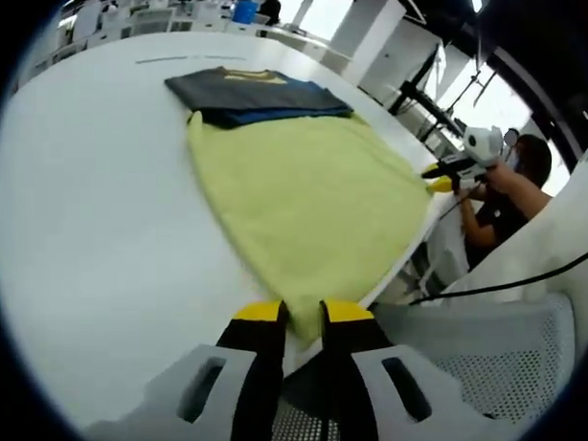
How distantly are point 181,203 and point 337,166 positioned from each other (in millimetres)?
178

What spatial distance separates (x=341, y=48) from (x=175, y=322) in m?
4.546

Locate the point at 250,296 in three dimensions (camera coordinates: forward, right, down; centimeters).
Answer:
(12.3, -2.8, 4.9)

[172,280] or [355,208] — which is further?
[355,208]

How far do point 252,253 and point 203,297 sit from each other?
0.046m

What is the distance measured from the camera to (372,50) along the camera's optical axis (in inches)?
109.19

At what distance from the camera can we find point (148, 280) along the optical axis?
0.100 m

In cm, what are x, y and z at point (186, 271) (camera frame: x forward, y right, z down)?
(11.4, -6.9, 3.2)

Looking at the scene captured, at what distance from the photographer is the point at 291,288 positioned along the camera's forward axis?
5.35 inches

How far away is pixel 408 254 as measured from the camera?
0.208 m

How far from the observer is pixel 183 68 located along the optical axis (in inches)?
10.53

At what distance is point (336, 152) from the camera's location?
10.08 inches

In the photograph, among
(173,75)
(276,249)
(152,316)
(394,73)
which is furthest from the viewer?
(394,73)

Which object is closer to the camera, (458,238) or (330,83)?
(330,83)

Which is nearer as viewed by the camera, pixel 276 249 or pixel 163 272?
pixel 163 272

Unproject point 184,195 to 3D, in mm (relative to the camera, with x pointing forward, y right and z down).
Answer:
(142, -85, -19)

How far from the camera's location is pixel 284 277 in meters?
0.138

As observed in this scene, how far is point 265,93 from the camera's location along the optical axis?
0.276 meters

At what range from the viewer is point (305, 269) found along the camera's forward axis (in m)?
0.148

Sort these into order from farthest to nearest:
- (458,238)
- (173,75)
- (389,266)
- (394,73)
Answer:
(394,73) → (458,238) → (173,75) → (389,266)

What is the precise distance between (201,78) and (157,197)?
24.1cm

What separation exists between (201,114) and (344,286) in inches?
9.03

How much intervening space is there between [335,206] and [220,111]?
0.170 meters
